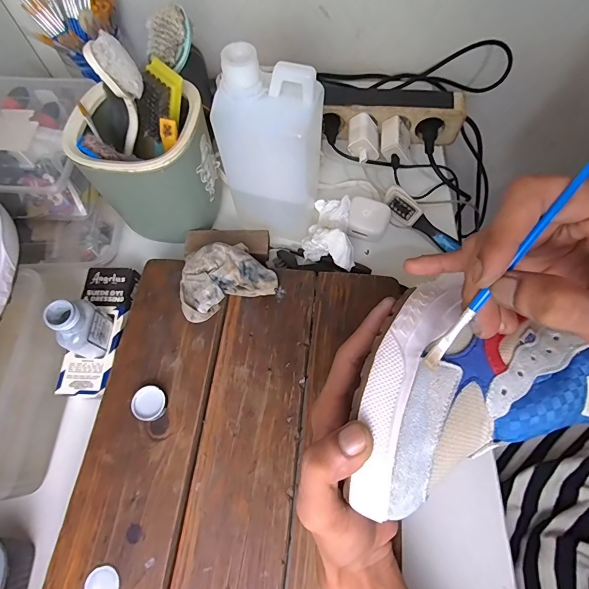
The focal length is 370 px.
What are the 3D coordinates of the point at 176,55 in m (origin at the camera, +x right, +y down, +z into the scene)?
(-0.112, -0.227, 0.347)

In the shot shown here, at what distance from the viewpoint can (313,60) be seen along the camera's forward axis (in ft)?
1.839

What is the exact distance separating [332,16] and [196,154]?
0.314m

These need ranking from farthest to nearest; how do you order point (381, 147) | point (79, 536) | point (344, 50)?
point (344, 50), point (381, 147), point (79, 536)

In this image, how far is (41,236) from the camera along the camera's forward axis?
0.458 meters

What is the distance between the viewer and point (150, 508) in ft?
1.043

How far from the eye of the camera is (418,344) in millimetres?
218

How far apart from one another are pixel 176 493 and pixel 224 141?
31.5 centimetres

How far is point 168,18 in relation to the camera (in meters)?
0.335

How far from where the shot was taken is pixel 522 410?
226mm

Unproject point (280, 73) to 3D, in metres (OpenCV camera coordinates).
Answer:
(-0.011, -0.173, 0.288)

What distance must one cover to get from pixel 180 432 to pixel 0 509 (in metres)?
0.187

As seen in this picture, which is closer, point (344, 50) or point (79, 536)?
point (79, 536)

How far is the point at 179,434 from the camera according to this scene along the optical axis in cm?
34.1

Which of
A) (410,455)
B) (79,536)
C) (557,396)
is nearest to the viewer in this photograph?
(410,455)

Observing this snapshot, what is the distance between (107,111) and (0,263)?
185 mm

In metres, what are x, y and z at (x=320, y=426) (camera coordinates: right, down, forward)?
(0.018, 0.090, 0.254)

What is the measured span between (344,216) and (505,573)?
1.232 ft

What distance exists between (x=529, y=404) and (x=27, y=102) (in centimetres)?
58.7

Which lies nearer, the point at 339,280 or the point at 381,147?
the point at 339,280

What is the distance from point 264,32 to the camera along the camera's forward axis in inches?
20.72

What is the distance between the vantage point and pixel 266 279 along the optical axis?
38.6 centimetres

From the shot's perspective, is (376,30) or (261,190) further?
(376,30)
